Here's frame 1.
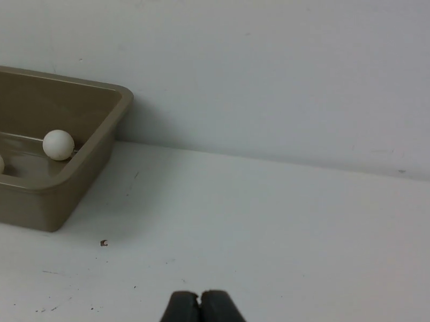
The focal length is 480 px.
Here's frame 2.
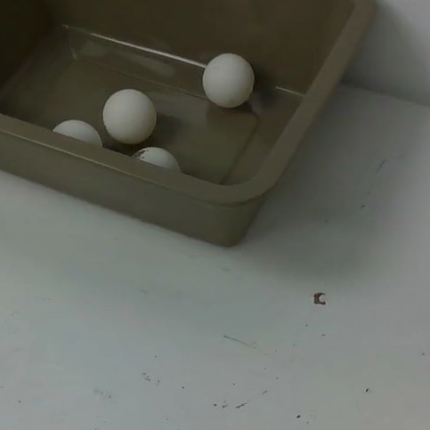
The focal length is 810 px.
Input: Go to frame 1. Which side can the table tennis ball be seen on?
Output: Left.
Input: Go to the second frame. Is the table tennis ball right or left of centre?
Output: Left.
